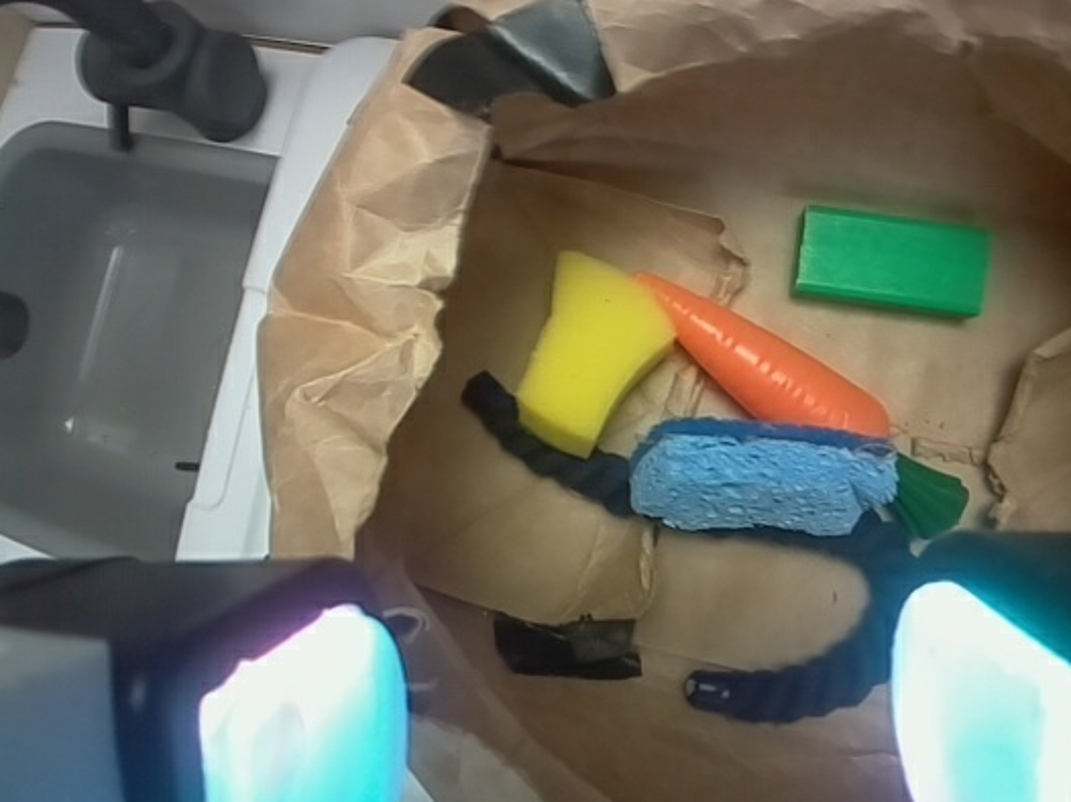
Right or left: which direction should I push the blue sponge to widen its gap from the photo's centre line? Right.
Would you be wrong to say the orange carrot is in neither the centre nor the right of the picture? Yes.
Where would the blue sponge land, bottom or top, once the image is given a quarter-turn clockwise? Bottom.
